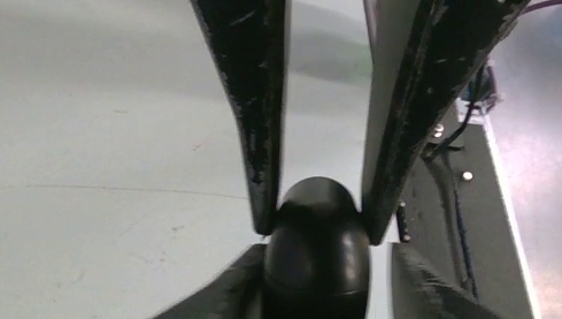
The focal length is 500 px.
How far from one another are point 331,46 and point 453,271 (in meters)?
0.25

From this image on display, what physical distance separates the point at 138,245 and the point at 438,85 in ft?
0.98

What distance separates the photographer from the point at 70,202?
0.35 meters

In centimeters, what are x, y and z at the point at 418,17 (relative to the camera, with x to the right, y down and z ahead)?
(2.4, -2.4, 8.4)

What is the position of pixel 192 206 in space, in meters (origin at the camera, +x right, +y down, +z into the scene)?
(-0.065, 0.036, 0.378)

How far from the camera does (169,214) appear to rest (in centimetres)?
37.0

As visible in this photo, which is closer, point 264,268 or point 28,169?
point 264,268

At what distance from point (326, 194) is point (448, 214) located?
13.84 inches

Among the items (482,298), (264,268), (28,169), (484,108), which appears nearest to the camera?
(264,268)

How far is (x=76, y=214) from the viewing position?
351mm

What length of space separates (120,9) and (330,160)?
0.23 metres

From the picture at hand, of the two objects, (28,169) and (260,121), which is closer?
(260,121)

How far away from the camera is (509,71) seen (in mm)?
583

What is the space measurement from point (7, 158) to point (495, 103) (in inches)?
18.55

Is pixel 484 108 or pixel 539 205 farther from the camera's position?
pixel 484 108

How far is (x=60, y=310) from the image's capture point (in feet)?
1.04

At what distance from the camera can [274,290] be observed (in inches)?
4.29

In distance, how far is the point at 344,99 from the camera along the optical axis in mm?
481

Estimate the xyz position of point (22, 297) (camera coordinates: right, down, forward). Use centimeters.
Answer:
(-15.7, 8.5, 31.4)

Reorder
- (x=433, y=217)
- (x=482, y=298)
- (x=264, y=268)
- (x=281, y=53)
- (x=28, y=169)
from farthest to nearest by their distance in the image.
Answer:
(x=433, y=217) > (x=482, y=298) > (x=28, y=169) > (x=264, y=268) > (x=281, y=53)

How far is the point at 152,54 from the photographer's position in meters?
0.44

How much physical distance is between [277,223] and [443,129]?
0.39 meters

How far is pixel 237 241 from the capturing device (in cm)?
37.4
